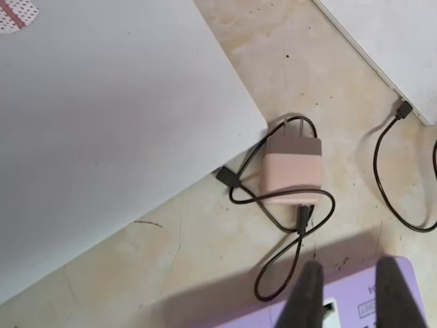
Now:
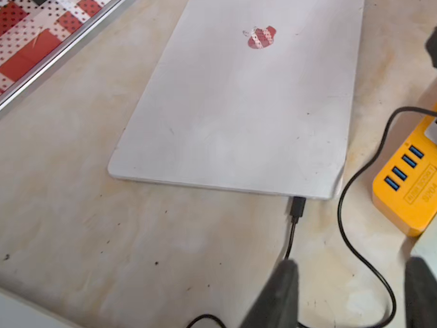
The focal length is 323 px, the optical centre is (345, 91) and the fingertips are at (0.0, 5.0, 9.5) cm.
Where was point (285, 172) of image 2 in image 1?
[410, 80]
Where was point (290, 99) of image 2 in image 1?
[436, 35]
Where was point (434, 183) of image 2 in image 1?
out of view
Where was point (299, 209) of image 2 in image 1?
[403, 112]
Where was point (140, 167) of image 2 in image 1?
out of view
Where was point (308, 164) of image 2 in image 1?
[427, 89]
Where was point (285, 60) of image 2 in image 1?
out of view
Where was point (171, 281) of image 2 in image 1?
[292, 77]
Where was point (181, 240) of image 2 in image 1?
[311, 57]
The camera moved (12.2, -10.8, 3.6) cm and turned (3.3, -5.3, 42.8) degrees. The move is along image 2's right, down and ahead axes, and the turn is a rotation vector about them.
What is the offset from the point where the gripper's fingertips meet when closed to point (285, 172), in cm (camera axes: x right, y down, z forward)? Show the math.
Same point in image 1: (410, 80)
Lens distortion: small
With the camera's turn undone = (410, 80) rotated by (-3.3, 5.3, -42.8) degrees = (420, 44)
Shift in x = 420 - 285 = 135 px
Pixels from centre = 420 - 345 = 75 px
Depth = (focal length * move right - pixels from centre * move ahead) / shift = (323 * 12.2 - 75 * 3.6) / 135 = (3940.6 - 270) / 135 = 3670.6 / 135 = 27.2 cm
Right of the camera ≈ -5.1 cm
Down from the camera ≈ 6.3 cm
Offset = (right, down, depth) - fingertips = (-5.1, 6.3, 27.2) - (0.0, 5.0, 9.5) = (-5.1, 1.3, 17.7) cm
Between the fingers? no
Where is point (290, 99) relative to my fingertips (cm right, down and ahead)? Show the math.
Same point in image 1: (436, 35)
Lens distortion: small
With the camera's turn undone = (436, 35) rotated by (-3.3, 5.3, -42.8) degrees = (408, -7)
Shift in x = 408 - 290 = 118 px
Pixels from centre = 408 - 345 = 63 px
Depth = (focal length * move right - pixels from centre * move ahead) / shift = (323 * 12.2 - 63 * 3.6) / 118 = (3940.6 - 226.8) / 118 = 3713.8 / 118 = 31.5 cm
Right of the camera ≈ -5.4 cm
Down from the camera ≈ 0.6 cm
Offset = (right, down, depth) - fingertips = (-5.4, 0.6, 31.5) - (0.0, 5.0, 9.5) = (-5.4, -4.4, 22.0) cm
Between the fingers? no
